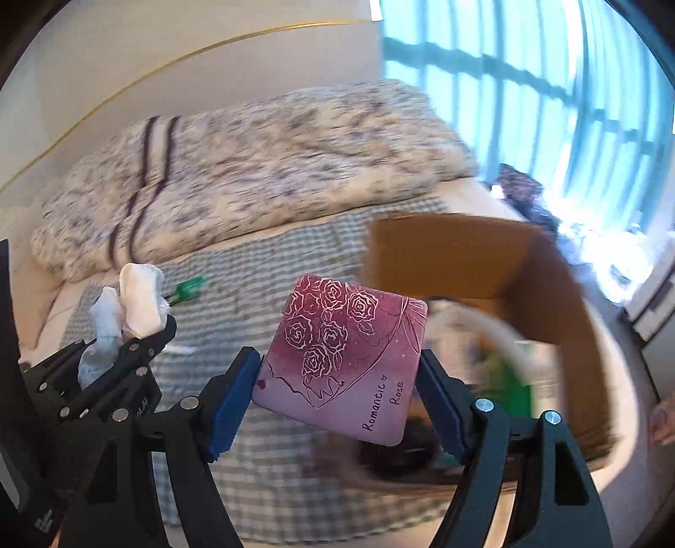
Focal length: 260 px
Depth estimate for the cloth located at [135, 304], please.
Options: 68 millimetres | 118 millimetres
118 millimetres
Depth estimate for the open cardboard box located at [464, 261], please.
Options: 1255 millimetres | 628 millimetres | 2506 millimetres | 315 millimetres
315 millimetres
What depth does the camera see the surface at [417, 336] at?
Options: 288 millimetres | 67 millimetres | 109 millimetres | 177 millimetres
109 millimetres
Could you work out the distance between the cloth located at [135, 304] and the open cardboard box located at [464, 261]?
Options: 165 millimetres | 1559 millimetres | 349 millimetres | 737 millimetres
349 millimetres
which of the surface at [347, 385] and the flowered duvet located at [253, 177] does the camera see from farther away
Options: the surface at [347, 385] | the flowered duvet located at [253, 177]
the flowered duvet located at [253, 177]
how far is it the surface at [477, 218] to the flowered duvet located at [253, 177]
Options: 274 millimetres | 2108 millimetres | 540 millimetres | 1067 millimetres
540 millimetres
